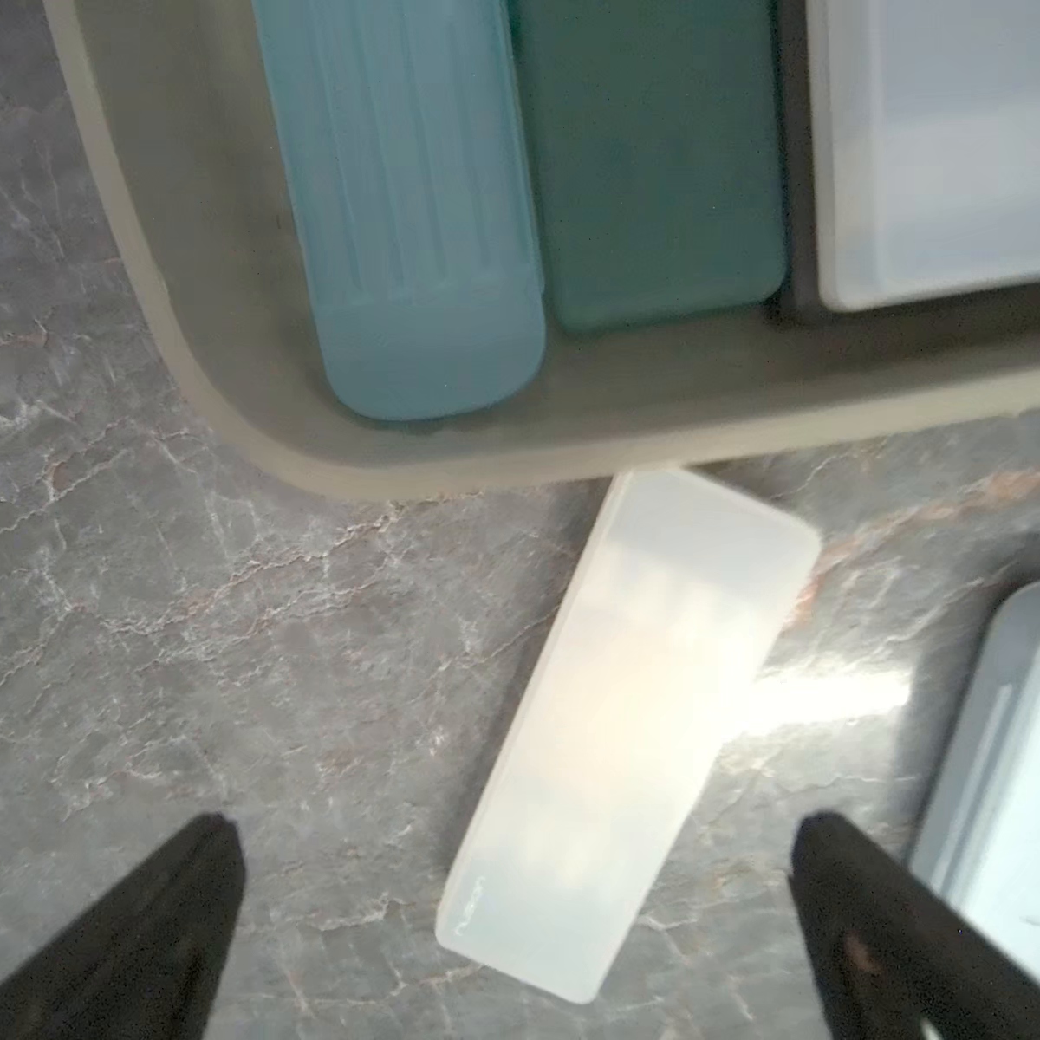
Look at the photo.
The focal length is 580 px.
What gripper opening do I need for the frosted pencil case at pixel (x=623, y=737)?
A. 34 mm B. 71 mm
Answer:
B.
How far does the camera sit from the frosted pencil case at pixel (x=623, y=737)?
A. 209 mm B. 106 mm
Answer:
A.
